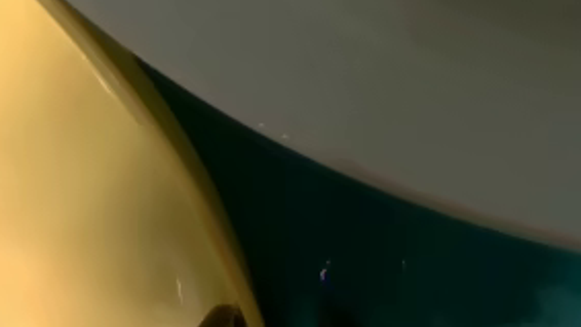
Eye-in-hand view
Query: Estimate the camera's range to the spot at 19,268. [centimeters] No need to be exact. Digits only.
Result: 10
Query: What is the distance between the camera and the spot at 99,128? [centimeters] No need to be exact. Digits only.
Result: 9
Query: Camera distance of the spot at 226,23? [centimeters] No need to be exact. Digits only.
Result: 8
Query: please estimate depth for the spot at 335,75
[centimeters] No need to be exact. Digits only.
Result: 8
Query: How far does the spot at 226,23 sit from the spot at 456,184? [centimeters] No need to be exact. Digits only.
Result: 3
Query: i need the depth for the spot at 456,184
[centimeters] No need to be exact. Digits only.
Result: 8
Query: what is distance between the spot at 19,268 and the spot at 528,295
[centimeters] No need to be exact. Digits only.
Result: 8
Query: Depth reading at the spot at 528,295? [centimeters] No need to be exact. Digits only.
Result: 9
